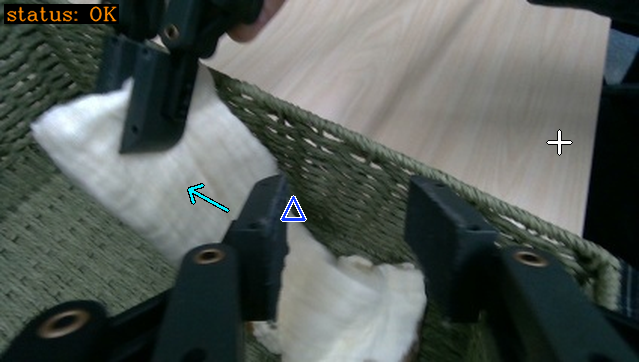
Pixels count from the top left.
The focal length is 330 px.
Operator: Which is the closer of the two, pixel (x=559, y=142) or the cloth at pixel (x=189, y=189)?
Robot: cloth at pixel (x=189, y=189)
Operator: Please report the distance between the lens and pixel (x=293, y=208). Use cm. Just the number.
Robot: 26.1
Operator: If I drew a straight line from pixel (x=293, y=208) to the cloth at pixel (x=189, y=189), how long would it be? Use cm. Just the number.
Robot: 12.2
